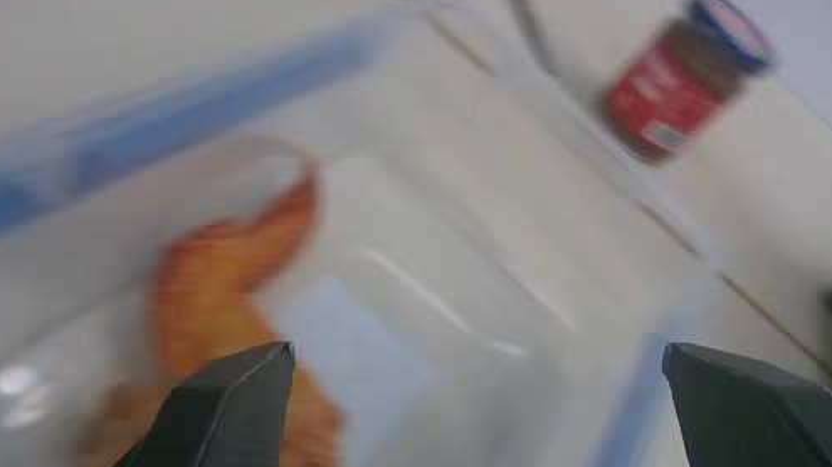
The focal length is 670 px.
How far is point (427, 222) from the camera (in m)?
0.251
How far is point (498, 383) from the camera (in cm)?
23.1
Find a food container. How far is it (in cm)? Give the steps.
Position in the image: (696, 69)
Edge pixels: (622, 139), (746, 15)
Apparent span = √((746 − 622)² + (139 − 15)²) = 175 px
Actual span ≈ 9.2 cm
Depth = focal length × actual span ÷ apparent span = 670 × 9.2 ÷ 175 = 35.2 cm
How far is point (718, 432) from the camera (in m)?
0.085
